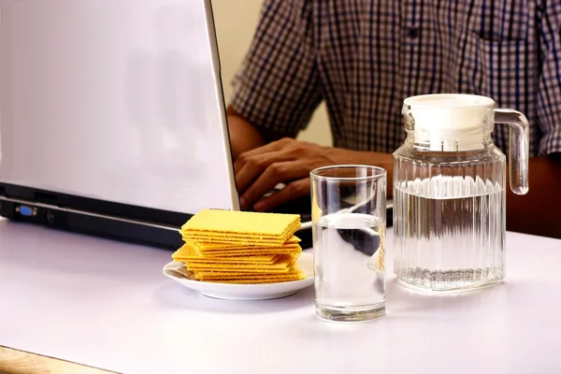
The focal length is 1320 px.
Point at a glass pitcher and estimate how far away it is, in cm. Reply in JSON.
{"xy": [453, 192], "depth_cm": 130.4}
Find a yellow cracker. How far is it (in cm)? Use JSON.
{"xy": [243, 222], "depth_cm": 131.2}
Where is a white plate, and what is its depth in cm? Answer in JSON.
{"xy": [244, 288], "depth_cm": 129.0}
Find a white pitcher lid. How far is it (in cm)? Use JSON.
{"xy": [452, 120], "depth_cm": 127.1}
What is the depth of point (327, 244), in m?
1.241
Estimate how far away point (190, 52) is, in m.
1.361
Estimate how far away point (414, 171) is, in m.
1.316
